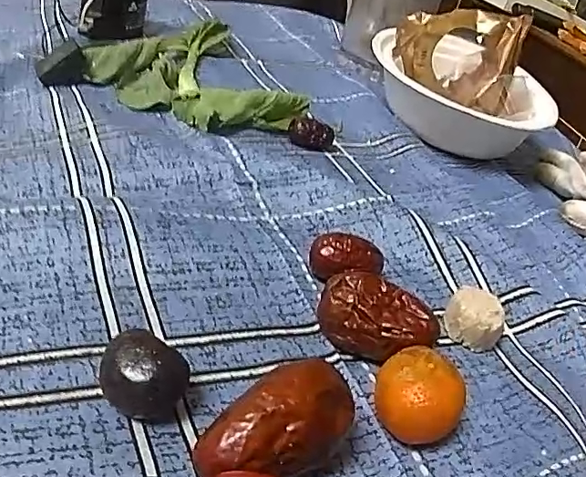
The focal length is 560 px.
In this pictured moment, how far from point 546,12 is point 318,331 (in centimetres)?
96.2

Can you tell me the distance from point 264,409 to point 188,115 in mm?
219

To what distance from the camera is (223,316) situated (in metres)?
0.195

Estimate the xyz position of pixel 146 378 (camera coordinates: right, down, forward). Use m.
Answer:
(-0.040, 0.038, 0.145)

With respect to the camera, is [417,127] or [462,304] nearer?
[462,304]

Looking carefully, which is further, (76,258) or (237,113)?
(237,113)

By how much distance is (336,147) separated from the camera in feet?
1.142

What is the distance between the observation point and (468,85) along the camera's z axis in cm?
38.8

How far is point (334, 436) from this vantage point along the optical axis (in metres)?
0.142

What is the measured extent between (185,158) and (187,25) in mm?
280

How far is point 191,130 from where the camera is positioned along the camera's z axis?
0.302 meters

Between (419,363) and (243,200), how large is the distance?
0.406 feet

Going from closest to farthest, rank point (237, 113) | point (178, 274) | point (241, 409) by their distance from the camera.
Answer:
point (241, 409) → point (178, 274) → point (237, 113)

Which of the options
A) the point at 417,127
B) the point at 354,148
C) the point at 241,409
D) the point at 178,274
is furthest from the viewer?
the point at 417,127

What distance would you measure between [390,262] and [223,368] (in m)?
0.108

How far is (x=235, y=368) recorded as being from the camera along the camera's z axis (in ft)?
0.582

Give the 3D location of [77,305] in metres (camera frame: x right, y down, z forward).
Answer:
(-0.073, 0.021, 0.180)

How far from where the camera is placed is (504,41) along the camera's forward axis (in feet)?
1.207

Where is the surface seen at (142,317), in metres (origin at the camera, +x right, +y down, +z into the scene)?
(-0.051, 0.026, 0.184)

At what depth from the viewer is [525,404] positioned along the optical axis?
0.201 m

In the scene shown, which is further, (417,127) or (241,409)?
(417,127)

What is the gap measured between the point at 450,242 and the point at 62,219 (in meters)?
0.175

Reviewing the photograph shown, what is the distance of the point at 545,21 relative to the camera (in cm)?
87.8
